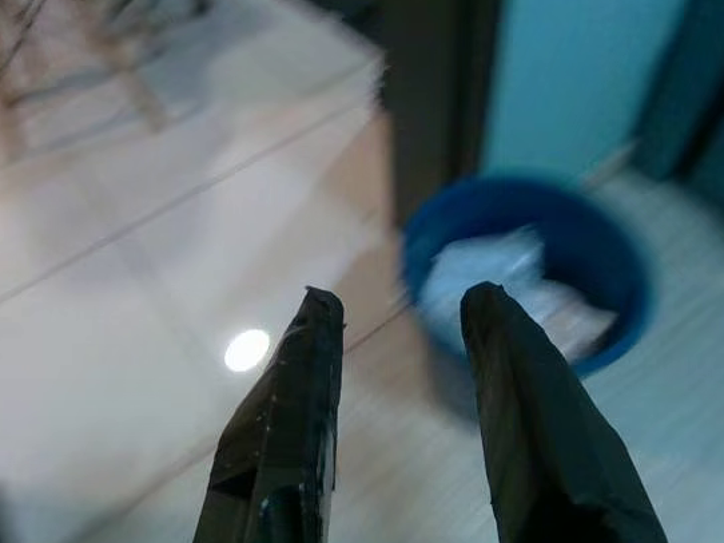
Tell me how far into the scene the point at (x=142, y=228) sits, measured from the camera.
The camera sees the point at (x=142, y=228) at a depth of 1035 mm.
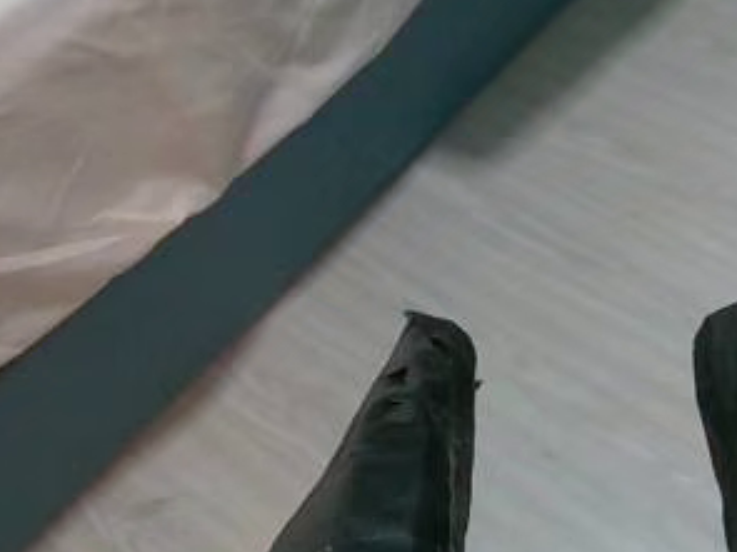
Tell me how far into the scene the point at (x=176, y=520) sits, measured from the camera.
The camera sees the point at (x=176, y=520) at a depth of 859 mm.
